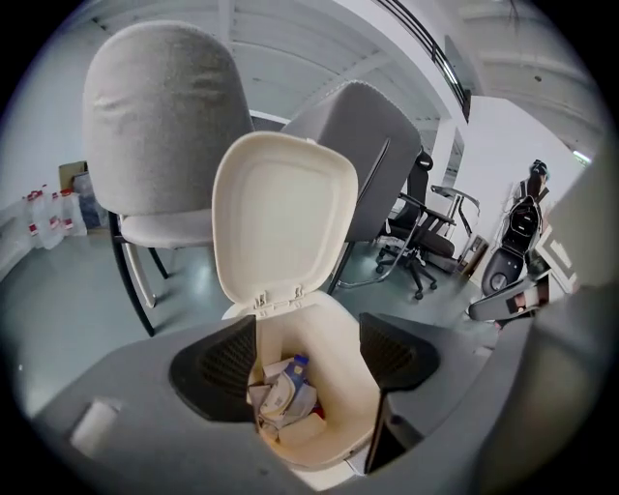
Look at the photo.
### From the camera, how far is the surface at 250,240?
around 7.0 inches

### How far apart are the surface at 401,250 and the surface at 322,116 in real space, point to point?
around 40.6 inches

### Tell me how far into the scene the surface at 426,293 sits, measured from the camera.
around 40.8 inches

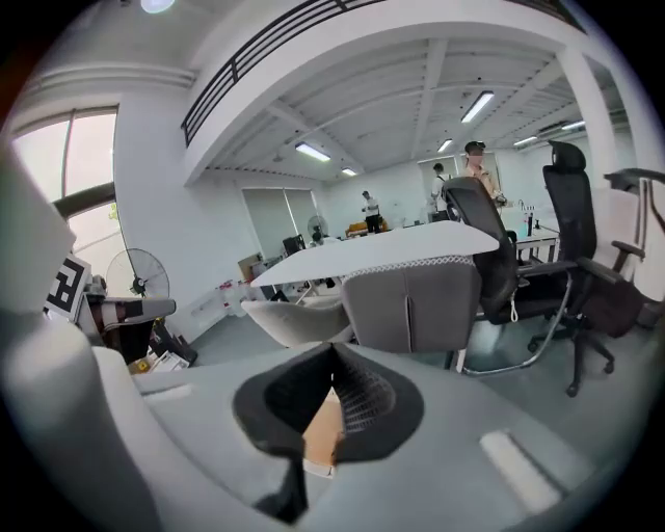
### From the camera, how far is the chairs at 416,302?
around 13.5 inches

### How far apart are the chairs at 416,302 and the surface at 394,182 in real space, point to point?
around 247.7 inches

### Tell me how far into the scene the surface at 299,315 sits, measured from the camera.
around 19.1 inches

